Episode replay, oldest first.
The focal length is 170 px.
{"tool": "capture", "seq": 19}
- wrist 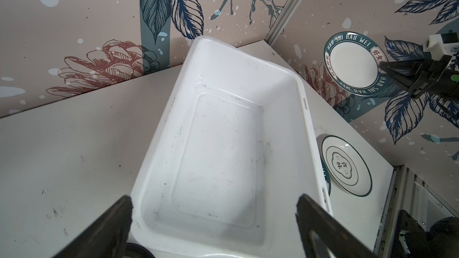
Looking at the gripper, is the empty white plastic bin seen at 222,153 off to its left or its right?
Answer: Right, as far as I can tell.
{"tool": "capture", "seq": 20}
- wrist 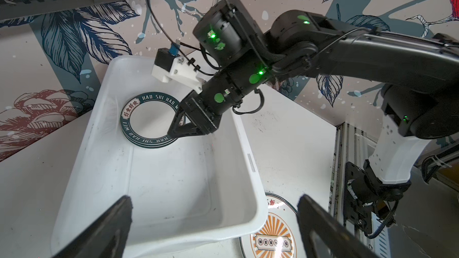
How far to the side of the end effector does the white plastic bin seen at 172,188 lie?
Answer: 9.8 centimeters to the left, approximately.
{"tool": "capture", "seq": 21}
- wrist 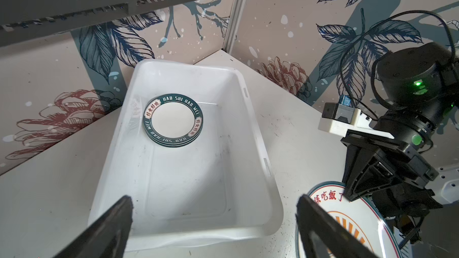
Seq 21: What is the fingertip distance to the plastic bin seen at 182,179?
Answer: That's about 38.7 centimeters.
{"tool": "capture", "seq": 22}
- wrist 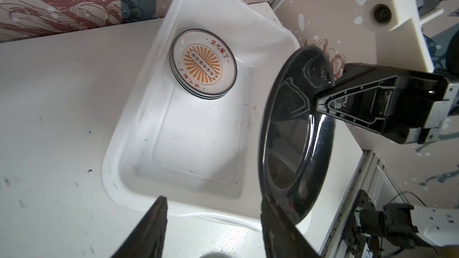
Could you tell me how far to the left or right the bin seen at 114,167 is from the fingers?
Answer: Maybe 10.6 centimeters to the left.
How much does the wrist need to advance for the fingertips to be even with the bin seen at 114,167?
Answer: About 7.8 centimeters, forward only.
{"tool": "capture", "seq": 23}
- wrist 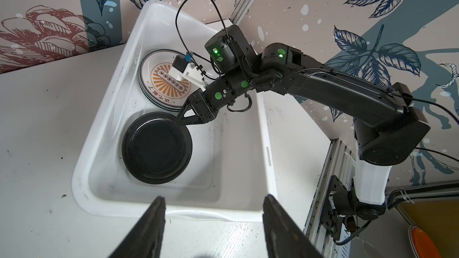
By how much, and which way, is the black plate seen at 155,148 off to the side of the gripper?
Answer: Best guess: 12.8 centimeters to the left.
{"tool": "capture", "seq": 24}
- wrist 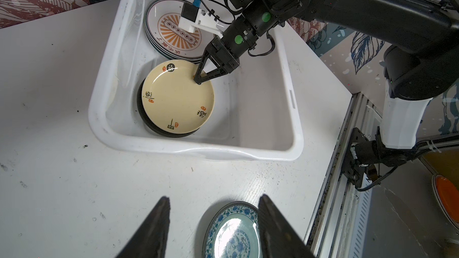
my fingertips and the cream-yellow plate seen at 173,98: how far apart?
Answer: 30.3 centimeters away.
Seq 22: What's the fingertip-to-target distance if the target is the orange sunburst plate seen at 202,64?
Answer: I'd put it at 37.7 centimeters.
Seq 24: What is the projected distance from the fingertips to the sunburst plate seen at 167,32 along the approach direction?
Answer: 39.1 centimeters or so.
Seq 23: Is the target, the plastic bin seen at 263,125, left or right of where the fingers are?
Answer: Pretty sure it's right.
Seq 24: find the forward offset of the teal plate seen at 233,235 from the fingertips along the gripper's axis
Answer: I'd say 12.8 centimeters.
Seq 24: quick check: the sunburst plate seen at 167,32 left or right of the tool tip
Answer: Left, judging by the image.
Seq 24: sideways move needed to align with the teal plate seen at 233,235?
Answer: Something like 4.0 centimeters to the right.
